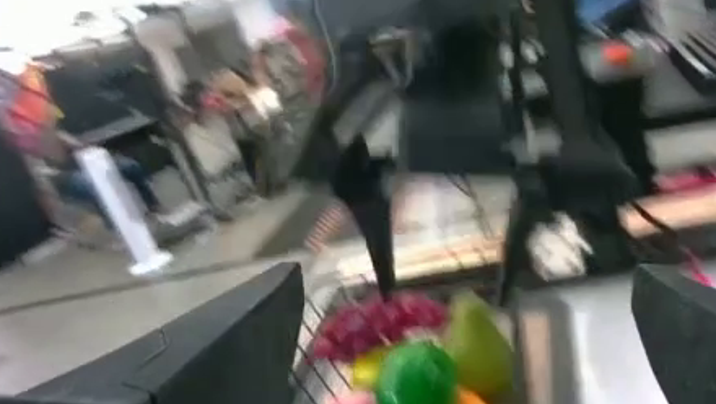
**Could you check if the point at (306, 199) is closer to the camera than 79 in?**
No

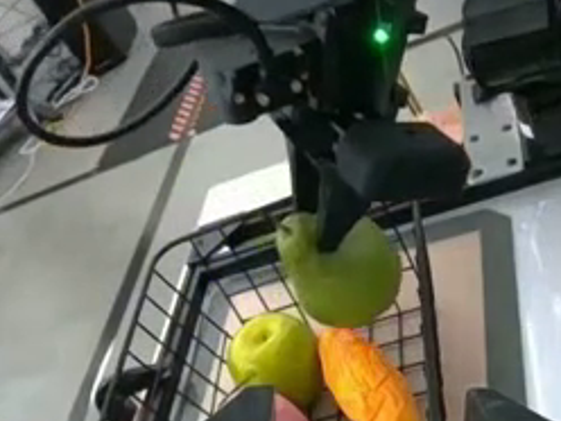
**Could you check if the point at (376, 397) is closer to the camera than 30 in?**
Yes

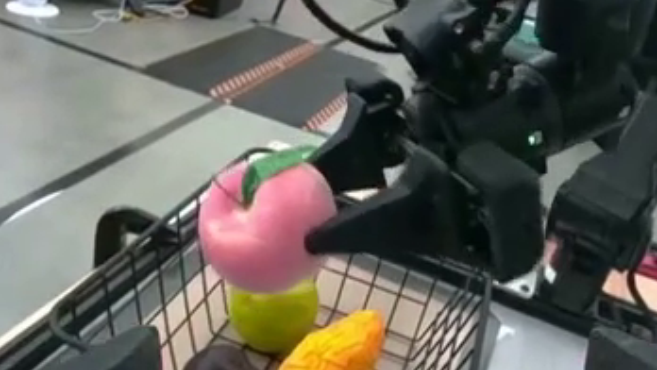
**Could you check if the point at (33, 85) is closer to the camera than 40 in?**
No

